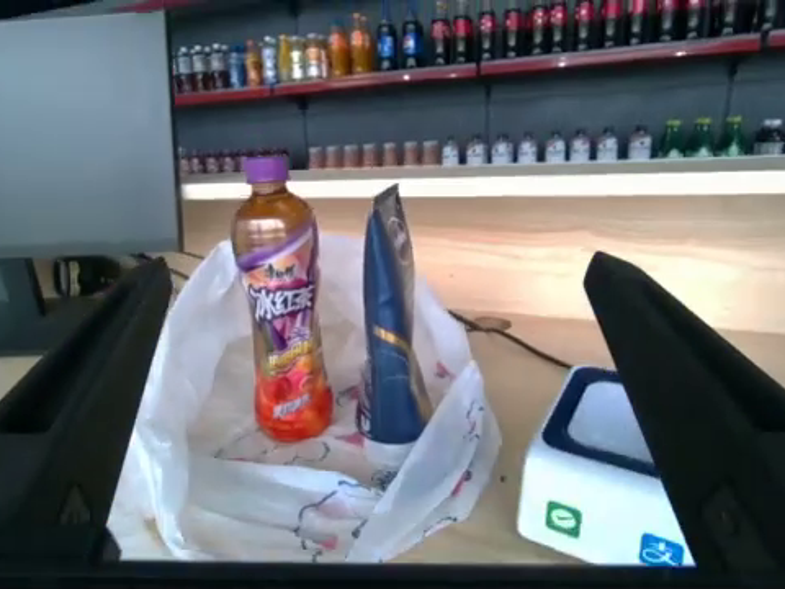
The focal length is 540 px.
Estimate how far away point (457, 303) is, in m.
0.665
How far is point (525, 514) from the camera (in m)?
0.300
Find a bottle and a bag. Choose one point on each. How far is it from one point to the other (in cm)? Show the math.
Bottle: pixel (273, 221), depth ~ 37.3 cm
Bag: pixel (244, 498), depth ~ 35.4 cm
Gap in the image plane ~ 18.6 cm
Depth gap = 37.3 - 35.4 = 1.9 cm
Straight-line distance = sqrt(gap in the image plane**2 + depth gap**2) = sqrt(18.6**2 + 1.9**2) = 18.7 cm
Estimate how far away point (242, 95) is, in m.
1.827
